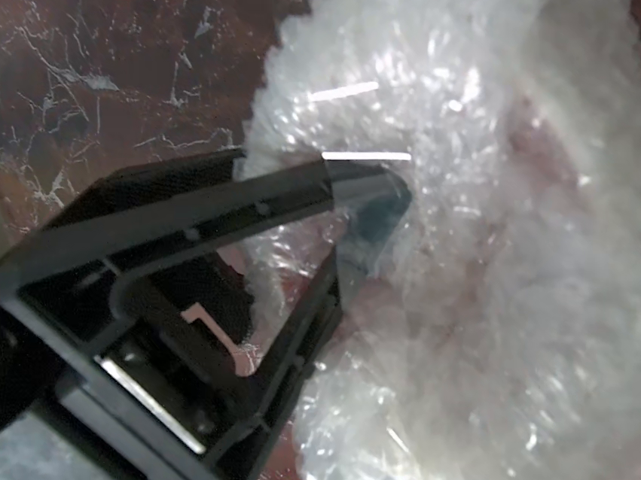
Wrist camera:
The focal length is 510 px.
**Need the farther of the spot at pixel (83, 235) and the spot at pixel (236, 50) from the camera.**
The spot at pixel (236, 50).

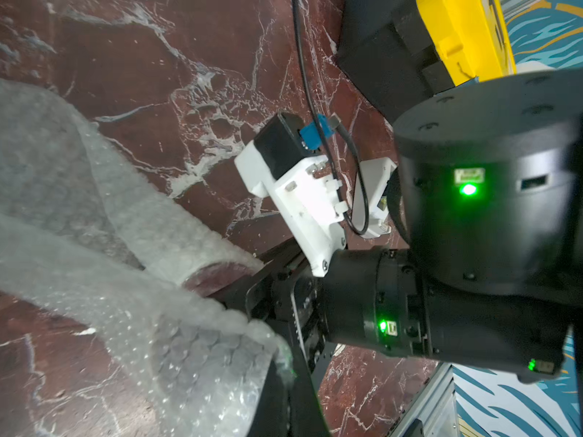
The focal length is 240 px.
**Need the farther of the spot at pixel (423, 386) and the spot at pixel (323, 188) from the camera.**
The spot at pixel (423, 386).

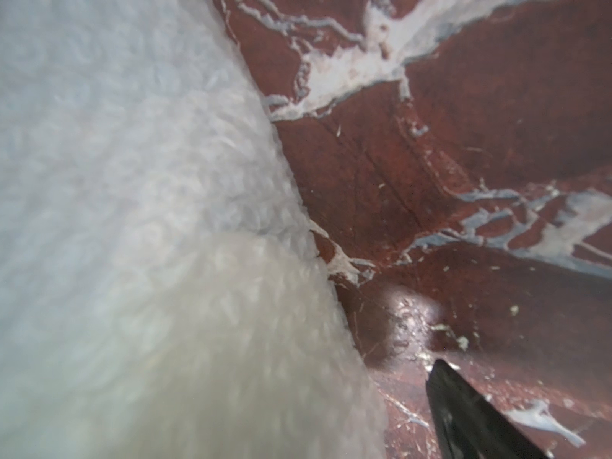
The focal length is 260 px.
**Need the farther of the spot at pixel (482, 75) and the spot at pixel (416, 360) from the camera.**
The spot at pixel (416, 360).

